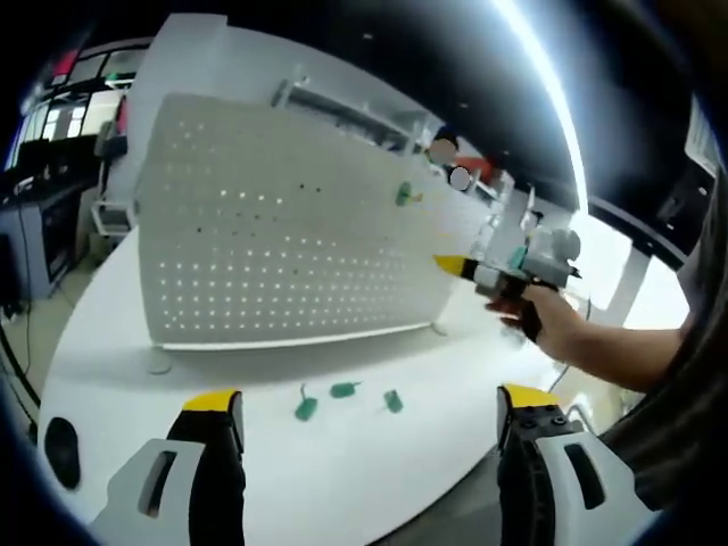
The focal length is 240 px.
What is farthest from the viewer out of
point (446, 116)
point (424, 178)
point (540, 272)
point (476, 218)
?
point (446, 116)

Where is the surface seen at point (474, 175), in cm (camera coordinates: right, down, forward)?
(188.3, -178.6, 366.3)

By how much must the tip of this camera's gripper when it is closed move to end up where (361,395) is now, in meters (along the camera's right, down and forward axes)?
(-0.008, 0.148, 0.251)

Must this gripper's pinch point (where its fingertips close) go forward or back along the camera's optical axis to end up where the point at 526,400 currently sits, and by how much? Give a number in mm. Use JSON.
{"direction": "back", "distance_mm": 43}

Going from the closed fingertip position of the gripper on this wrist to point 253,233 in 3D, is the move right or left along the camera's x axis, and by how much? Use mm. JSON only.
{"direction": "left", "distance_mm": 152}

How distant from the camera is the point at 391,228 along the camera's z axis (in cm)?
43.0

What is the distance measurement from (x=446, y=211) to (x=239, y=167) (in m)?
0.41

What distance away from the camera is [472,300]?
1.05 metres

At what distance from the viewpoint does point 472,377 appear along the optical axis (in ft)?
1.68

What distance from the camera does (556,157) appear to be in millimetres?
2558

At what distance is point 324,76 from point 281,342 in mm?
2995

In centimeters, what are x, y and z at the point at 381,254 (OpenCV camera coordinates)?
(2.6, -4.4, 44.6)

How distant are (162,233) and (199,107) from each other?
0.16 meters

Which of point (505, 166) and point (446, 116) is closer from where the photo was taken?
point (446, 116)

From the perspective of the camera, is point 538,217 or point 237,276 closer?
point 237,276

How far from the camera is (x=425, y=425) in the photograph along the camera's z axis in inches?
13.58

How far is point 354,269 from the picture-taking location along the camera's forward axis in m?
0.43

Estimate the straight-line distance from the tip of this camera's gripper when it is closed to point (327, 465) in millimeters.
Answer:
225

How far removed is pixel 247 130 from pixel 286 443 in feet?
1.30

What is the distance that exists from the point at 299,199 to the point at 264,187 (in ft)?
0.18

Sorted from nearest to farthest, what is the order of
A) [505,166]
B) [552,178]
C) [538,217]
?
1. [538,217]
2. [552,178]
3. [505,166]

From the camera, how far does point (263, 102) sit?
193.1cm

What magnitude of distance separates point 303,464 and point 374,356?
284mm

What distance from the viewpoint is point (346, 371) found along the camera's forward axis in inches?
16.47

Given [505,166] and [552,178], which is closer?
[552,178]

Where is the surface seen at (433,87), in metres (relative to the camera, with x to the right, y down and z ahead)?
(0.853, -2.443, 2.292)

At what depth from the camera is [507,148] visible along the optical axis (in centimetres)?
312.7
